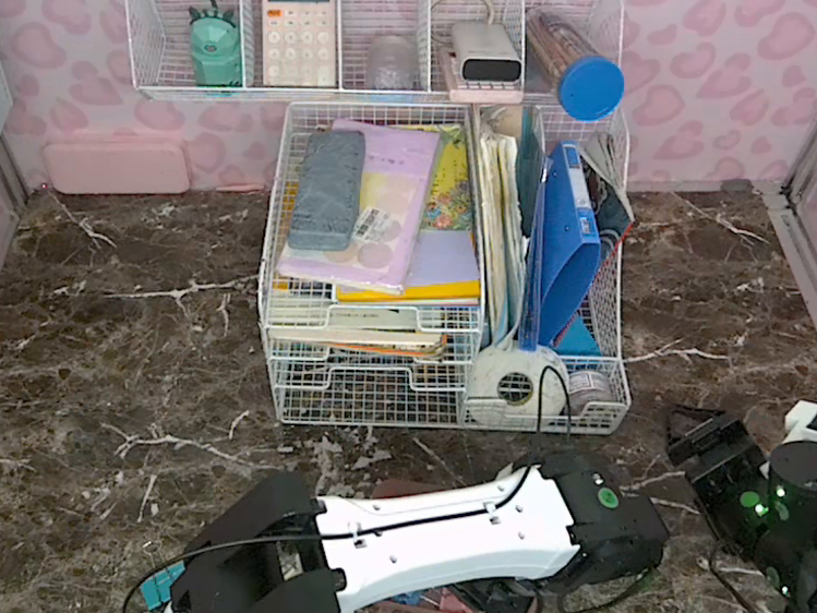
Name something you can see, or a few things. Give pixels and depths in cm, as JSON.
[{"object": "clear small jar", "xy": [391, 61], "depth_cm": 96.9}, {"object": "tube with blue cap", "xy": [591, 86], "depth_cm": 84.8}, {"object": "pink purple notebook", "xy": [400, 163], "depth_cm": 95.3}, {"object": "pink white timer device", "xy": [488, 70], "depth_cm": 90.1}, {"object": "clear jar of pins", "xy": [585, 389], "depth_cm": 94.2}, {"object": "green desk lamp", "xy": [215, 34], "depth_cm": 92.7}]
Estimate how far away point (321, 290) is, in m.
0.854
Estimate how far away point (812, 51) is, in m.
1.091
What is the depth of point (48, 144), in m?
1.190
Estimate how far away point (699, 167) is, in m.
1.246
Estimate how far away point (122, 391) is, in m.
1.021
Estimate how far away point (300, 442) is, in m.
0.971
